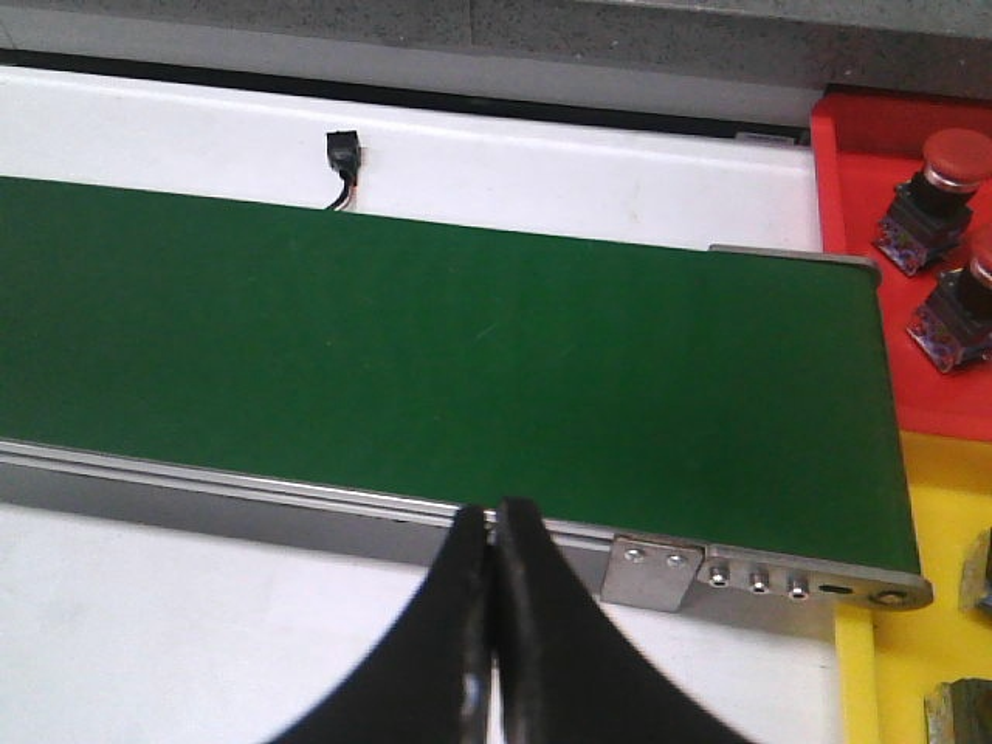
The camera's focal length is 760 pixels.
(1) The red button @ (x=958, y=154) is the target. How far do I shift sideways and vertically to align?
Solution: Go 233 mm to the right and 29 mm up.
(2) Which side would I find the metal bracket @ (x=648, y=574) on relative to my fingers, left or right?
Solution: Right, no doubt.
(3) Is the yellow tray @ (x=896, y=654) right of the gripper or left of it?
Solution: right
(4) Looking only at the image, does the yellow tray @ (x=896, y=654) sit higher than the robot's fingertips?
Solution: No.
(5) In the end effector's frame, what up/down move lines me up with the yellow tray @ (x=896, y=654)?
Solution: The up/down move of the end effector in its own frame that lines it up with the yellow tray @ (x=896, y=654) is 158 mm down.
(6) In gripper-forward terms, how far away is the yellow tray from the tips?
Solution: 159 mm or so.
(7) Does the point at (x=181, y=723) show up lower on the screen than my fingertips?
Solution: Yes.
